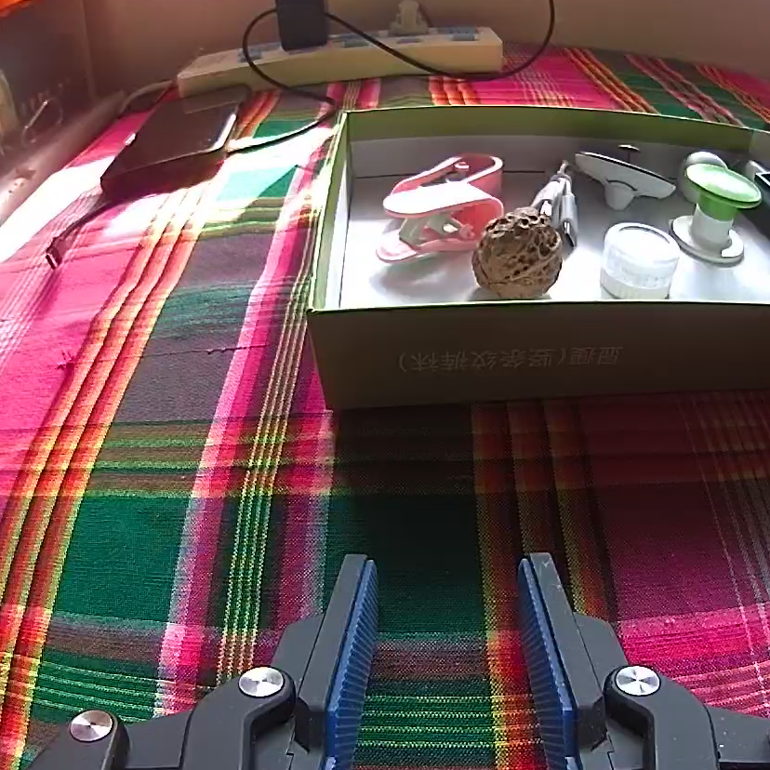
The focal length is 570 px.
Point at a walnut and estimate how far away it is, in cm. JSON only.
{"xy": [515, 258], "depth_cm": 17.1}
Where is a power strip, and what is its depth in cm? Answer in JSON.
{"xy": [453, 49], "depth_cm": 36.2}
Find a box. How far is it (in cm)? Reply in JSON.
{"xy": [411, 330], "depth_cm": 13.8}
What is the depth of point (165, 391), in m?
0.168
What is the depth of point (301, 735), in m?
0.073
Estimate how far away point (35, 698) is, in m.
0.104
